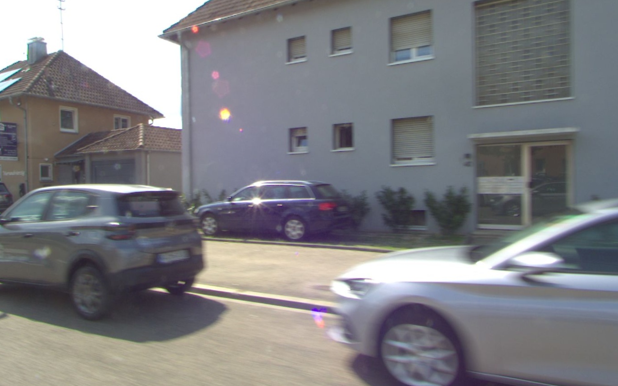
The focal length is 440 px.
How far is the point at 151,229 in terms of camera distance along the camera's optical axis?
528cm

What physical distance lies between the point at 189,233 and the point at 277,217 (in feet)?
16.7

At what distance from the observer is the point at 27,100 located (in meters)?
20.4

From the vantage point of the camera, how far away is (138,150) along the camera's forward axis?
1831 centimetres

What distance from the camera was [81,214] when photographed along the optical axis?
211 inches

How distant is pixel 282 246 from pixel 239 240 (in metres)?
1.37

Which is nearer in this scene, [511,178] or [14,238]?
[14,238]

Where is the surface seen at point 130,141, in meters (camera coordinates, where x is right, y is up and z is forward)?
(-7.97, 2.19, 18.95)

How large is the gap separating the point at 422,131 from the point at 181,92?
8.70m

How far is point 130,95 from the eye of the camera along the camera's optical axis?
26.7 meters

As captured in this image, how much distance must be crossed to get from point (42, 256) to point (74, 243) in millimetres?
691

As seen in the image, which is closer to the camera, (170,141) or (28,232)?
(28,232)

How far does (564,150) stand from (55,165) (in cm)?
2162

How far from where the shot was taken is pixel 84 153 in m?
19.9

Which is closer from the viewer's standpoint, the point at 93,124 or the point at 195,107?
the point at 195,107

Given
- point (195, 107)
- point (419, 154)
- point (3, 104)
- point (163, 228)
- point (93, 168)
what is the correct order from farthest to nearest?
point (3, 104)
point (93, 168)
point (195, 107)
point (419, 154)
point (163, 228)

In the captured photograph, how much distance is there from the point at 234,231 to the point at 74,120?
15094mm

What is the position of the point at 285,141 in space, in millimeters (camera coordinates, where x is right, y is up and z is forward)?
(-776, 1599, 14179)

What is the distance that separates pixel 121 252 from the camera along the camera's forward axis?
4882 millimetres

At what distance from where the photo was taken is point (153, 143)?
19.0 metres

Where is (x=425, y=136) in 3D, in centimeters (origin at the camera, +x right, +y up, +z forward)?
(318, 151, 1259)

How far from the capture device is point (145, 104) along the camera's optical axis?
27.0 metres

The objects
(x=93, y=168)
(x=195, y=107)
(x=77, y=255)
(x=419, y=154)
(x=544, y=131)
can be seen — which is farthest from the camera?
(x=93, y=168)
